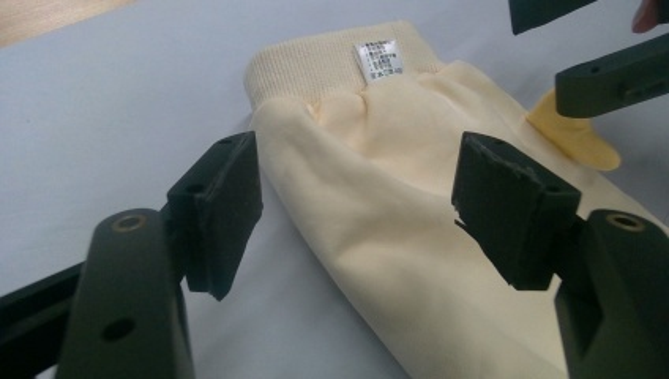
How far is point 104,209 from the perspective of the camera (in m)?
0.142

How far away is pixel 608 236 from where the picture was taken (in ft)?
0.217

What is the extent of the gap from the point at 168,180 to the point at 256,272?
58mm

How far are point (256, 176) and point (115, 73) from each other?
120mm

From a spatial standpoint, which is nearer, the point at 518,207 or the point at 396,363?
the point at 518,207

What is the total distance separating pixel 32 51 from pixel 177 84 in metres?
0.070

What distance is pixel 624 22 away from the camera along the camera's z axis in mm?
295

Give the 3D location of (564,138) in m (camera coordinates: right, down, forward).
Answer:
(0.113, -0.026, 0.168)

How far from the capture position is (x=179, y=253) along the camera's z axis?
7.6 centimetres

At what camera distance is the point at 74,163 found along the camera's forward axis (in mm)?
148

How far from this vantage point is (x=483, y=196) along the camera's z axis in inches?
3.75

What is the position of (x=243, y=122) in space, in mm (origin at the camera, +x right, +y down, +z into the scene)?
(-47, -35, 175)

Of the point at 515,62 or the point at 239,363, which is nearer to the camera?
the point at 239,363

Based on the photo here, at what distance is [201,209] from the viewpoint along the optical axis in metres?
0.075

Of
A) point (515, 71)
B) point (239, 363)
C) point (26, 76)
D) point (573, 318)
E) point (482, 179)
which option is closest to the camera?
point (573, 318)

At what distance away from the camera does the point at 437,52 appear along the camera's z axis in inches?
9.07

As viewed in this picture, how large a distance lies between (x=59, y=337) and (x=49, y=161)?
0.115 meters
